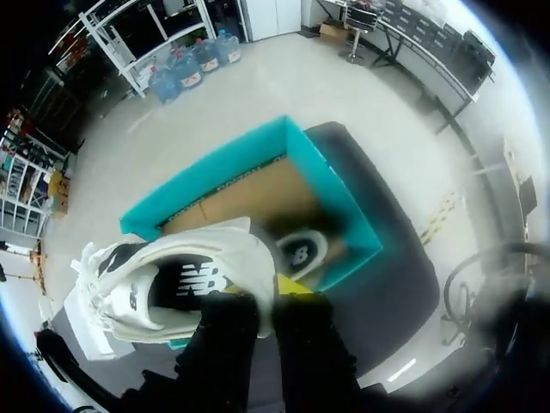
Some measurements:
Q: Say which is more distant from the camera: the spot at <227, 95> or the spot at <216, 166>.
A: The spot at <227, 95>
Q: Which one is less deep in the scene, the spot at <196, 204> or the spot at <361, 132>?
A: The spot at <196, 204>
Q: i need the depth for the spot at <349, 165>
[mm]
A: 431 millimetres
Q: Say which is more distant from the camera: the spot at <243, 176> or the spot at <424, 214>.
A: The spot at <424, 214>
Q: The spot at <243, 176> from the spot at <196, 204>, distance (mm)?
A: 137 millimetres
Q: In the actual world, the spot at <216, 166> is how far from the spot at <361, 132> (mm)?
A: 1420 millimetres
